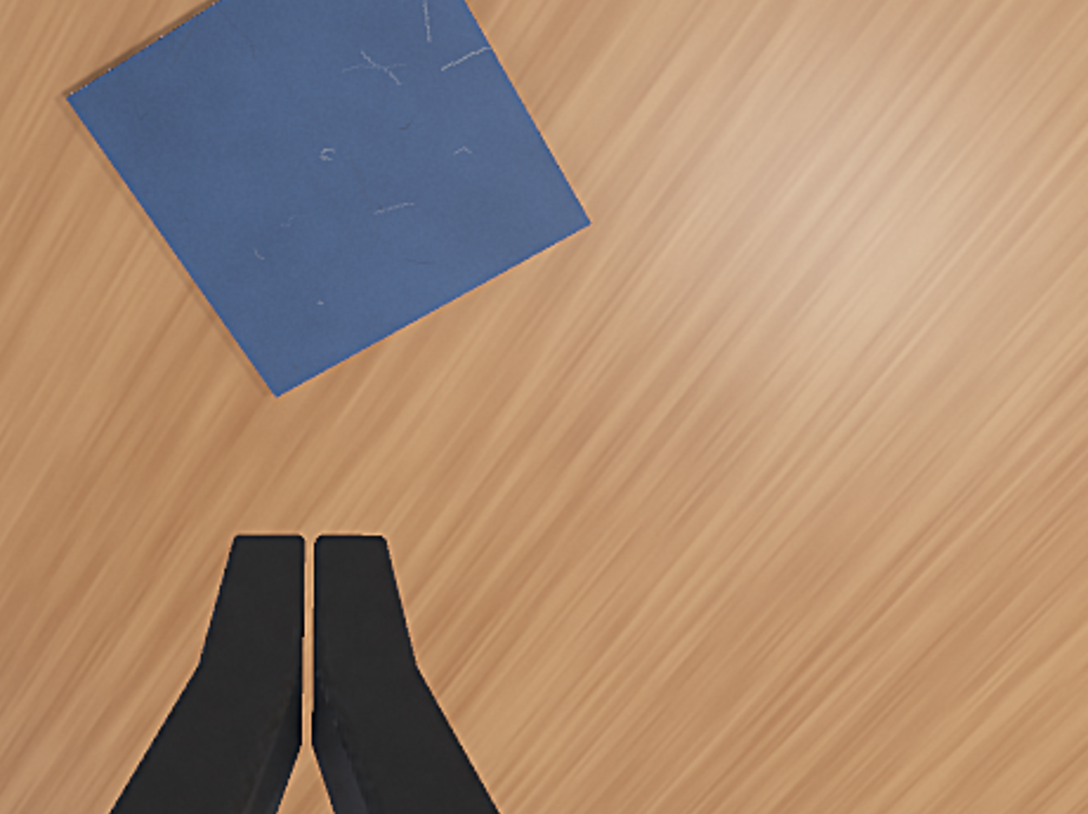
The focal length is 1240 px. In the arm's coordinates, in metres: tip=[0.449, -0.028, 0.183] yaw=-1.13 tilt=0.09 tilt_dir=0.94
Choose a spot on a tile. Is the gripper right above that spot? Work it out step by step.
Tile: pixel (333, 147)
Spot straight below the gripper: (341, 219)
Offset right in the image ≈ -0.002 m
Offset up in the image ≈ 0.014 m
Image right, in the arm's axes = (cos(yaw), sin(yaw)) = (cos(-1.13), sin(-1.13)) = (0.427, -0.904)
Image up, in the arm's axes = (-sin(yaw), cos(yaw)) = (0.904, 0.427)
Move = offset right * image right + offset up * image up = -0.002 * (0.427, -0.904) + 0.014 * (0.904, 0.427) = (0.012, 0.008) m
New position = tip + move = (0.449, -0.028) + (0.012, 0.008) = (0.461, -0.020) m
Distance to move = sqrt(0.012^2 + 0.008^2) = 0.014 m
Lined up (within 0.02 m)? 0.014 < 0.02, so yes
